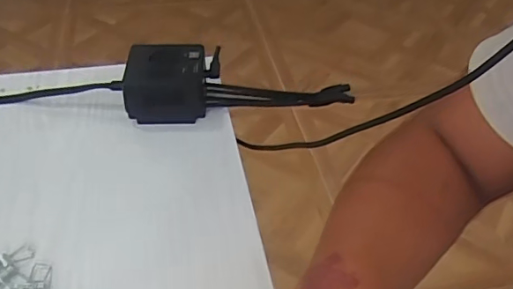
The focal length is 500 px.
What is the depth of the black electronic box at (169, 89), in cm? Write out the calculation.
Endpoints: (122, 84), (204, 84)
Real size ≈ 8.4 cm
Size in pixels = 204 − 122 = 82 px
Distance from the camera = focal length × real size / size in pixels = 500 × 8.4 / 82 = 51.2 cm
